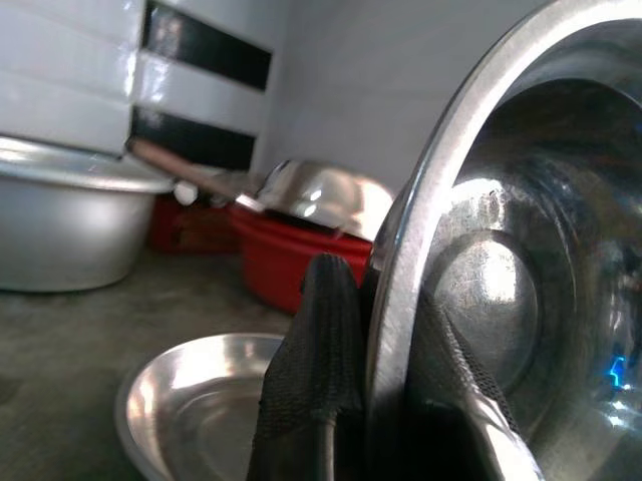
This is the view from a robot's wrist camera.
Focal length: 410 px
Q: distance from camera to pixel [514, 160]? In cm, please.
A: 12.9
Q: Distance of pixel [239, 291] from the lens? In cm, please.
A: 51.6
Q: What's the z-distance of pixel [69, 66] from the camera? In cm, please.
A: 65.8
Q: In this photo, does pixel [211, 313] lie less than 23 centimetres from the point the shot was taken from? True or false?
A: false
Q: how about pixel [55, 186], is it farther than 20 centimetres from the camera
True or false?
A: true
